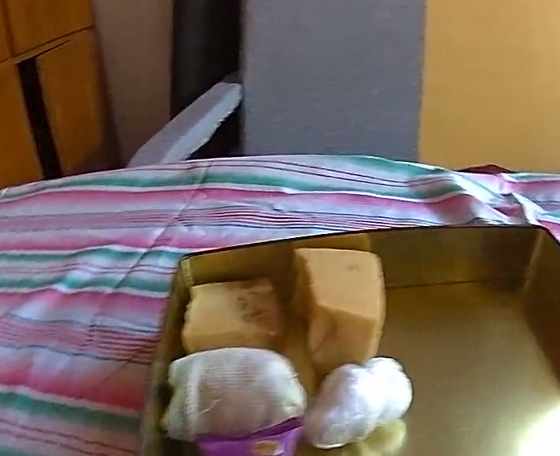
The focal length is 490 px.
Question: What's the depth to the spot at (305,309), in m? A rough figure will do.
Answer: about 0.31 m

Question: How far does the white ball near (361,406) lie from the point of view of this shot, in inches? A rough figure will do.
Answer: about 9 in

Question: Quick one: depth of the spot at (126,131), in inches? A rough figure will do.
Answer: about 58 in

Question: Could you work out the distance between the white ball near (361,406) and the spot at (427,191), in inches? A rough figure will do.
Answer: about 12 in

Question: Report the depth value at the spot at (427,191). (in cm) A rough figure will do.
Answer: about 50 cm

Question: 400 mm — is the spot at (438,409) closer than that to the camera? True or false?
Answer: true

